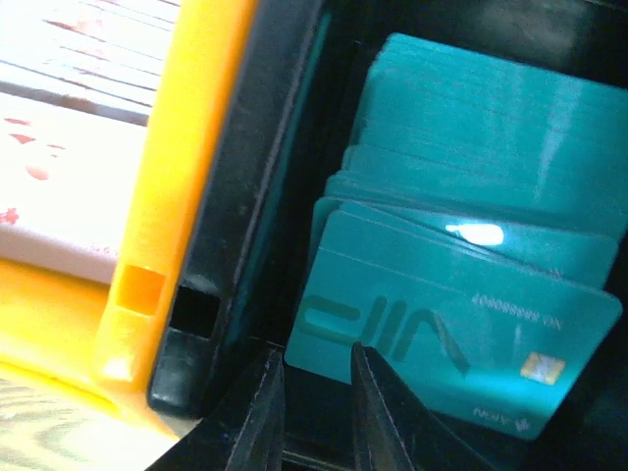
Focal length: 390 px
point (308,21) vs point (65,435) closest: Point (308,21).
point (401,396) vs point (450,258) nearer: Point (401,396).
camera range to point (31,36): 121 mm.
